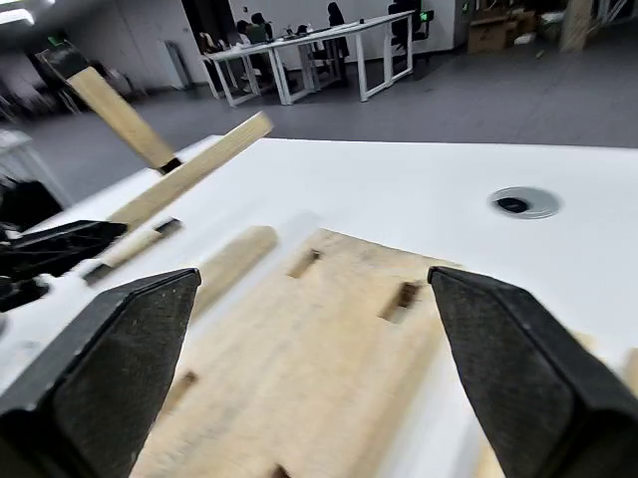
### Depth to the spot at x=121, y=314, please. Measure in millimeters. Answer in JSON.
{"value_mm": 64}

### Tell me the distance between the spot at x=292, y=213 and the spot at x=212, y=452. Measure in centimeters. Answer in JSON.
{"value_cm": 27.4}

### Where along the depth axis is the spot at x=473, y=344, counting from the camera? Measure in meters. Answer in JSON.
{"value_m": 0.076}

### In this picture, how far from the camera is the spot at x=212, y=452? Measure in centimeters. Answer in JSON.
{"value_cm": 15.5}

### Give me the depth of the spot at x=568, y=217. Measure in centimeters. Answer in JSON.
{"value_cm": 26.3}

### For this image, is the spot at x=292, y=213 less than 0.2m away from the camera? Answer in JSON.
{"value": false}

